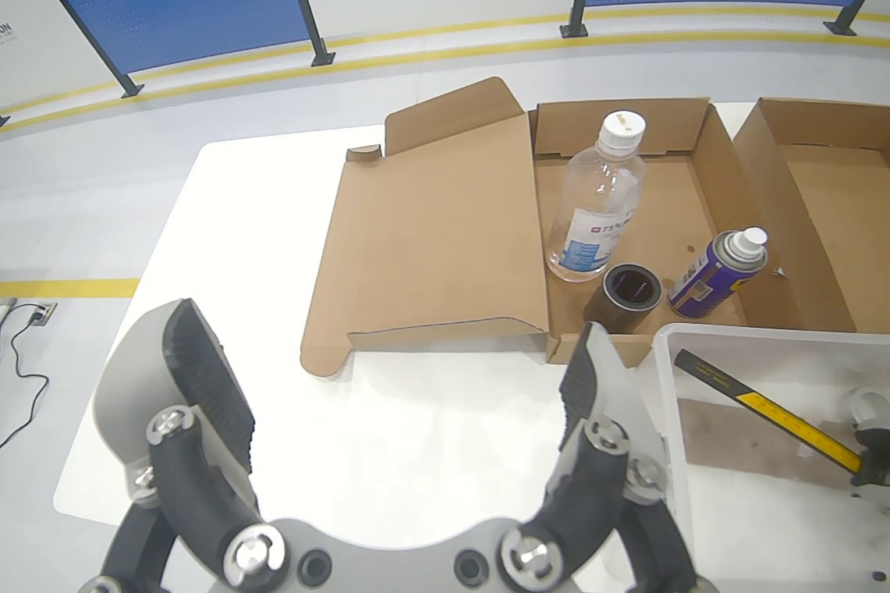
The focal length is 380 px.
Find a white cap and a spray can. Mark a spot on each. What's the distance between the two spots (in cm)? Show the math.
White cap: pixel (623, 129), depth: about 27.1 cm
Spray can: pixel (738, 254), depth: about 29.4 cm
Offset across the image: about 14.5 cm
Depth offset = 29.4 - 27.1 = 2.3 cm
Distance = sqrt(offset across the image^2 + depth offset^2) = sqrt(14.5^2 + 2.3^2) = 14.7 cm
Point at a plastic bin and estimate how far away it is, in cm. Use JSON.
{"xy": [752, 518], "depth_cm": 29.0}
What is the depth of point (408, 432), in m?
0.376
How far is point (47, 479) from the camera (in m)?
1.235
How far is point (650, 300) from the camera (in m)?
0.324
